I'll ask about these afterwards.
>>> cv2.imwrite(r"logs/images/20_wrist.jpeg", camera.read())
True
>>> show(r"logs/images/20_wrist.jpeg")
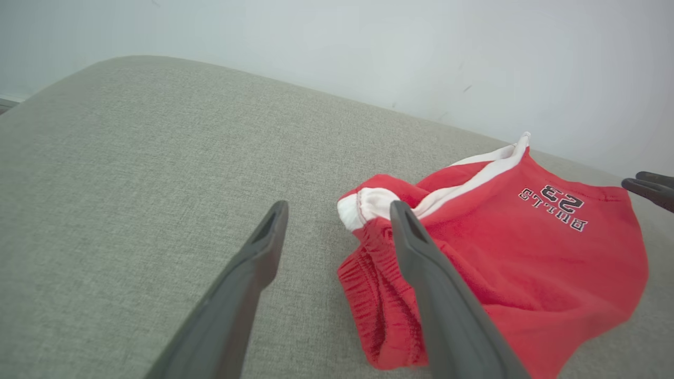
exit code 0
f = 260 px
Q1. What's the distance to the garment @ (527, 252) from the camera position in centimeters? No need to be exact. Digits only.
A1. 18

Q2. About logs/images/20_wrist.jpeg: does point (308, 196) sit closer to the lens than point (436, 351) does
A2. No

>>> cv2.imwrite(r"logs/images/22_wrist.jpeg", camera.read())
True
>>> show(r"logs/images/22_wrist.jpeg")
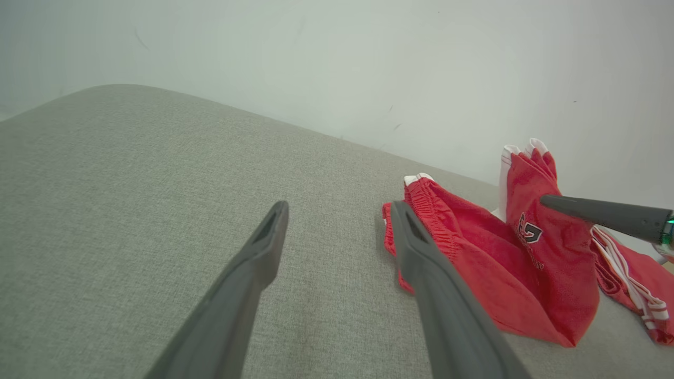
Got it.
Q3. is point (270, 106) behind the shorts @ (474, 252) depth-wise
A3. Yes

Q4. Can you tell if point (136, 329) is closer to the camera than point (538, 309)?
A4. Yes

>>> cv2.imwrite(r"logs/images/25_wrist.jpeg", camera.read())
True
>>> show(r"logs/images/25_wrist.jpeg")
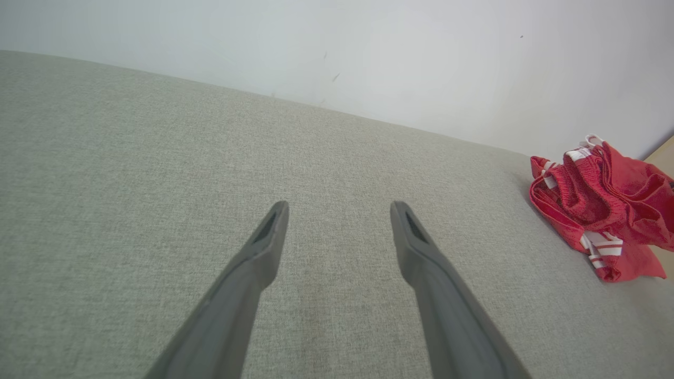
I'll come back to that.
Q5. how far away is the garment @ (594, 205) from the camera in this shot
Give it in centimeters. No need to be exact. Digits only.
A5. 29

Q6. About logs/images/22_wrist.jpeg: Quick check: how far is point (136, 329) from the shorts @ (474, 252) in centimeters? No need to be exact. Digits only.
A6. 24

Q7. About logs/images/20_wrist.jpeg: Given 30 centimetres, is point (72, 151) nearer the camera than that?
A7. Yes

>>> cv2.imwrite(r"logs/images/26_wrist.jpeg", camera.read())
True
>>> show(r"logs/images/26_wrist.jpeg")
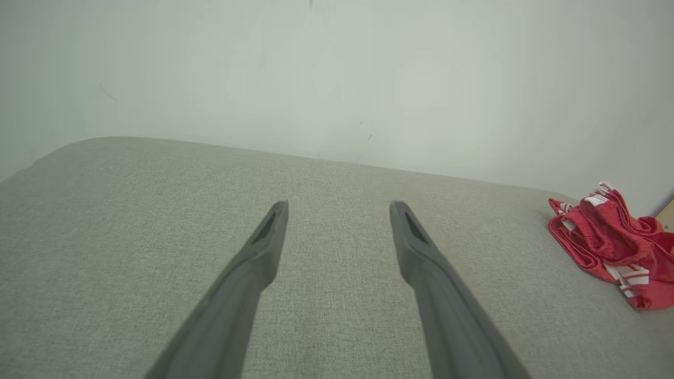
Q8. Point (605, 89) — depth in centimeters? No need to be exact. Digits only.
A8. 63

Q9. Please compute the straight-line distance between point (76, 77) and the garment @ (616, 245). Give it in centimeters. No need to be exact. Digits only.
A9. 93

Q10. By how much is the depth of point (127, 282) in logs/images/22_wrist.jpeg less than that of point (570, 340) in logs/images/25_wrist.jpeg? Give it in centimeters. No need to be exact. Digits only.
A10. 5

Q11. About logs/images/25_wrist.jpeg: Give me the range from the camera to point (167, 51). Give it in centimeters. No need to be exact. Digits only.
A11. 43

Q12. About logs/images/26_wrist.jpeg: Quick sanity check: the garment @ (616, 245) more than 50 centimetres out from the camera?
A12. No

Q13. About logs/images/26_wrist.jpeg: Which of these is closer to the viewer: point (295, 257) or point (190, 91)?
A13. point (295, 257)

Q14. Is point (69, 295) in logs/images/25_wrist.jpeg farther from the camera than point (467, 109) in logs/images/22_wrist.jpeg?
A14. No

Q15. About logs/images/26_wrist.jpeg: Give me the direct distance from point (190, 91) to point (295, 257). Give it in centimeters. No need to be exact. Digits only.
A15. 45

